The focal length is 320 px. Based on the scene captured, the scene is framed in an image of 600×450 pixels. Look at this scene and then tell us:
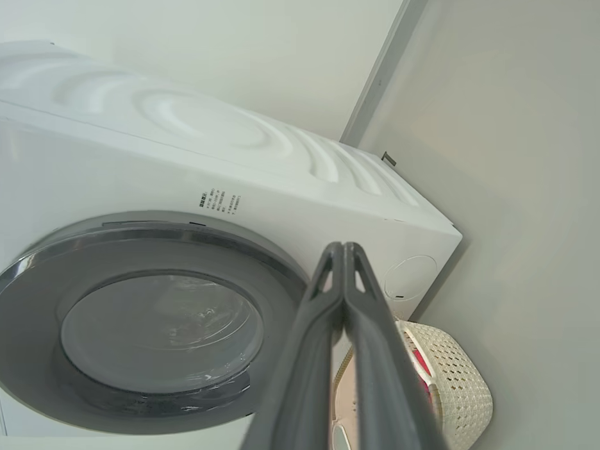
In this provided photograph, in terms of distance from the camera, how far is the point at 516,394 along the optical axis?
41.6cm

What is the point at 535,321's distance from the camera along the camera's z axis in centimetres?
41.7

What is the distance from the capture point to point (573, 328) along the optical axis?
37.0cm

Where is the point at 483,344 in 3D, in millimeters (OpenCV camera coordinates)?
(294, 193, 484)

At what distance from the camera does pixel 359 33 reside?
798mm

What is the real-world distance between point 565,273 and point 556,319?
64 mm

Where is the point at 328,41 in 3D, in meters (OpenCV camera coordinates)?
(0.073, -0.467, 0.798)

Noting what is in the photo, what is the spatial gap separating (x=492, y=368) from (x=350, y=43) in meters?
0.79

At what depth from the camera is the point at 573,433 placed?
1.121 ft

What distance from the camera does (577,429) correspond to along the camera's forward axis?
1.108 ft

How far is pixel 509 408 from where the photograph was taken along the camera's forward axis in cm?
42.1

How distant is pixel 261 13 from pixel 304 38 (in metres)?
0.11

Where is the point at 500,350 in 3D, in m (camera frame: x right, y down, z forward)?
(0.303, 0.191, 0.454)

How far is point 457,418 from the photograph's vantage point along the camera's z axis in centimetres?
36.4

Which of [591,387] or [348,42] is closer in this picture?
[591,387]

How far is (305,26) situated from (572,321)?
804 millimetres

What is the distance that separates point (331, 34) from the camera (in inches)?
31.19

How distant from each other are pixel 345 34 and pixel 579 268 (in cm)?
73.0

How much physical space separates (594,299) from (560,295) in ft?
0.14
